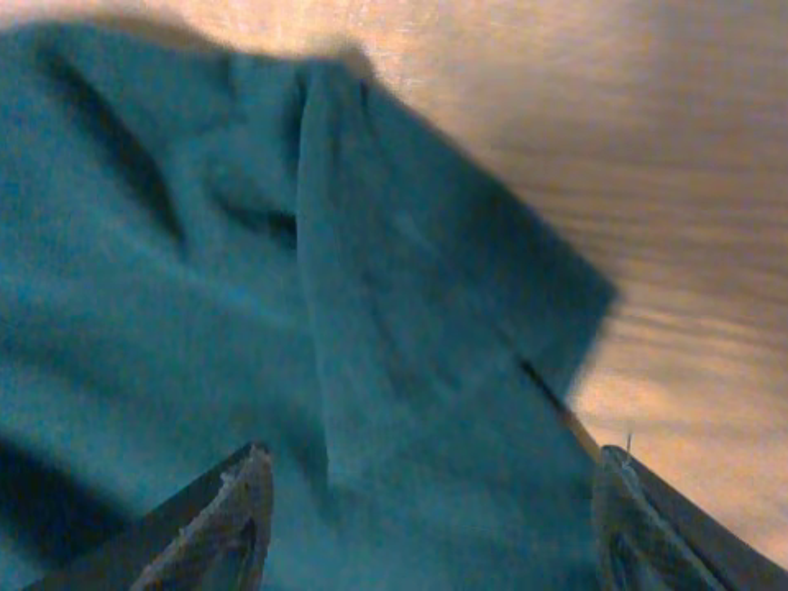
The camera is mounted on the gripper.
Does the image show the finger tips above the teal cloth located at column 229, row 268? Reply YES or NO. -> NO.
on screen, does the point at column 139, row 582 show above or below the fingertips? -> In the photo, the point at column 139, row 582 is below the fingertips.
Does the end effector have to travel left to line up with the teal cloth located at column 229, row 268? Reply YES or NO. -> YES
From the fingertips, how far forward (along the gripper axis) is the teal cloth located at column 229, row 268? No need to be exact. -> The approach-axis offset between the TCP and the teal cloth located at column 229, row 268 is 8 cm.
